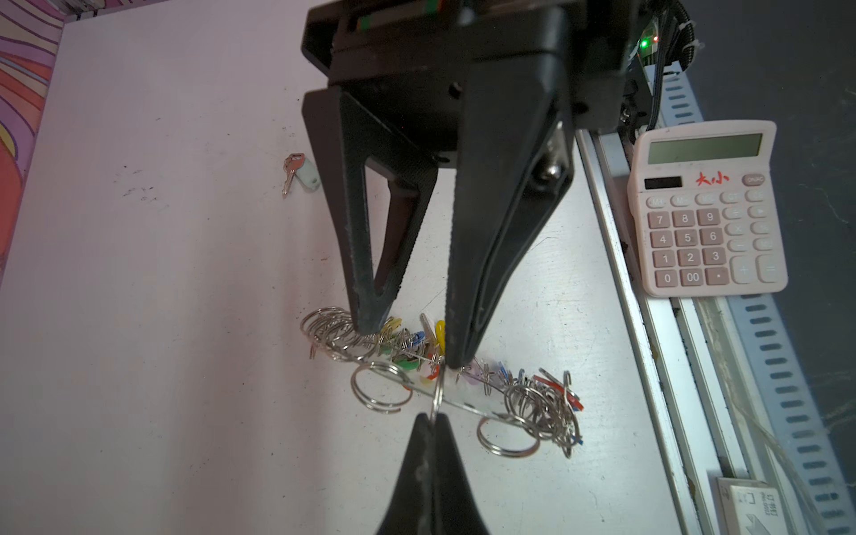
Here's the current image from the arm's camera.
In image coordinates, the gripper lies on the following side of the calculator: left.
From the camera's view, relative to the calculator, the key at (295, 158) is on the left.
